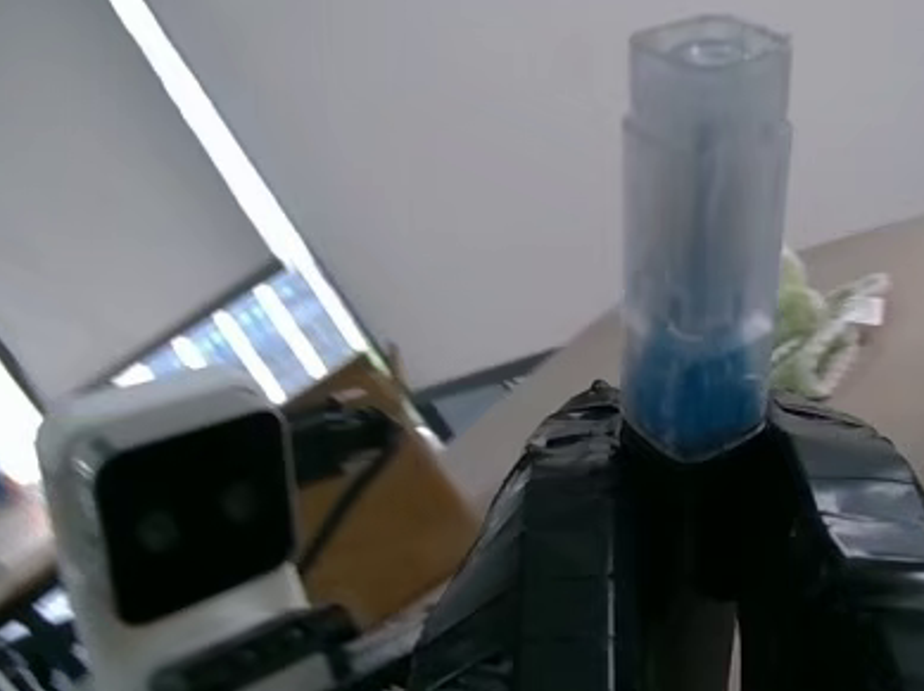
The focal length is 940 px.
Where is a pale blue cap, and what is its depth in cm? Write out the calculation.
Location: (709, 226)
Opposite edges: (704, 459), (708, 18)
Size in pixels = sqrt((708 - 704)**2 + (459 - 18)**2) = 441 px
Real size ~ 3.4 cm
Distance from the camera = focal length * real size / size in pixels = 940 * 3.4 / 441 = 7.2 cm
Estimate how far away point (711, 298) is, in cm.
7.1
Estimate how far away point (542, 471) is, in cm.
7.4
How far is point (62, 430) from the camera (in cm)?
18.2
